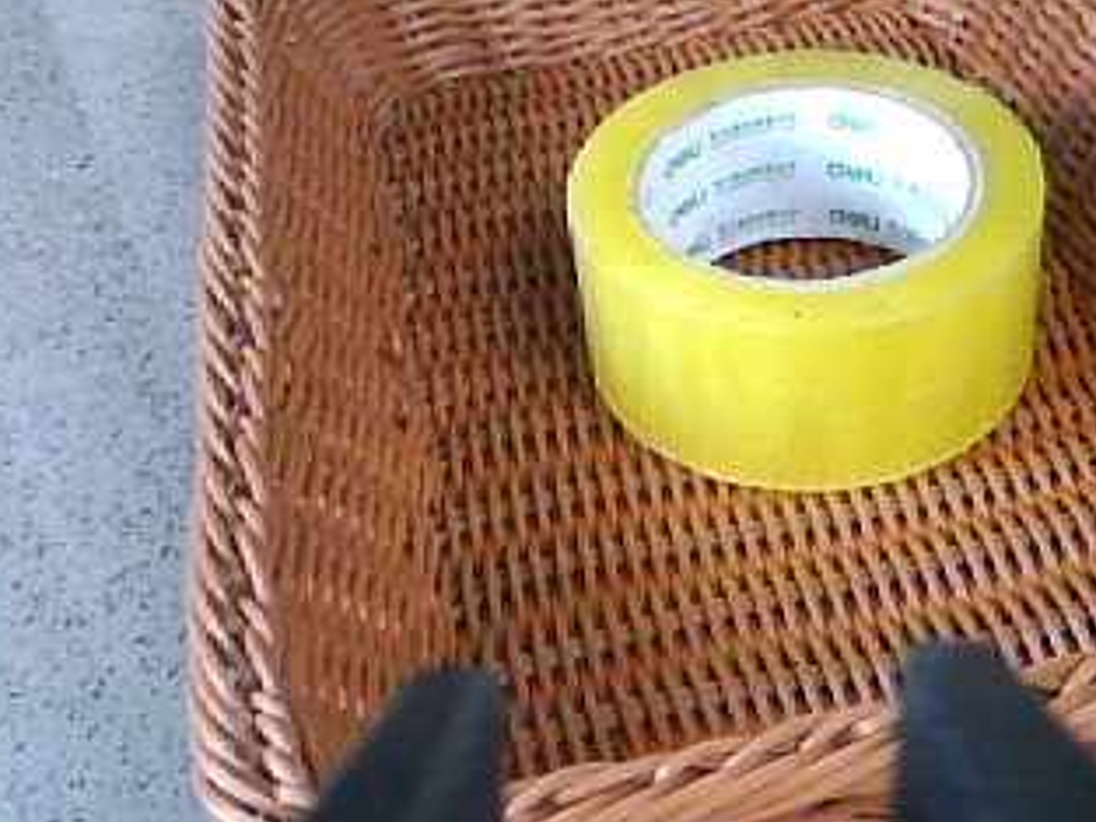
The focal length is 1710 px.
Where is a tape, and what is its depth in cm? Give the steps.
Pixel: (859, 379)
Endpoints: (579, 271), (1038, 271)
Size in the image = 1038 - 579 = 459 px
Actual size ≈ 10.2 cm
Distance from the camera = focal length · actual size / size in the image = 1710 · 10.2 / 459 = 38.0 cm
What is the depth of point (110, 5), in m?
0.600
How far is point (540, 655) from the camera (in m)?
0.355
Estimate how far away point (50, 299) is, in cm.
47.9
